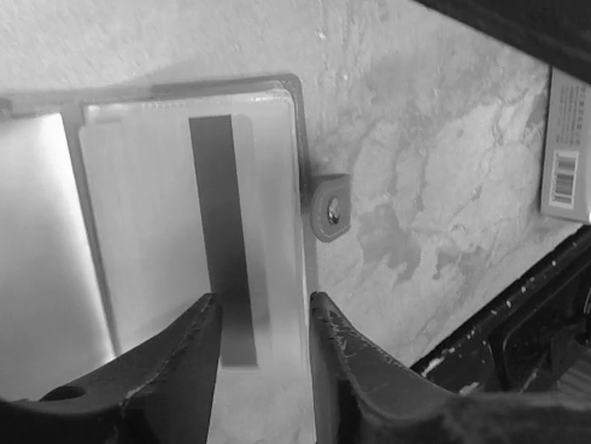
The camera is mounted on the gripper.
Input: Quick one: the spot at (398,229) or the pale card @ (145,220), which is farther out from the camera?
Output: the spot at (398,229)
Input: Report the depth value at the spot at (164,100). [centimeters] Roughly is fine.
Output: 15 cm
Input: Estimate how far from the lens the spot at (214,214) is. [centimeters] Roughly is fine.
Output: 16 cm
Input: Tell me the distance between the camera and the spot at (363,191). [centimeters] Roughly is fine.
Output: 21 cm
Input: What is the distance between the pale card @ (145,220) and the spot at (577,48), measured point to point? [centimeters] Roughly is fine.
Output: 12 cm
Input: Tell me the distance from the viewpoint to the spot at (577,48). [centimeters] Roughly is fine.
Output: 8 cm
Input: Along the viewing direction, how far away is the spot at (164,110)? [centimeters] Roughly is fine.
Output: 15 cm
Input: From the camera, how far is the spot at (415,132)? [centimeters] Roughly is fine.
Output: 22 cm
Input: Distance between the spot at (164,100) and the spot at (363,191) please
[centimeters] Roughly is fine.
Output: 10 cm
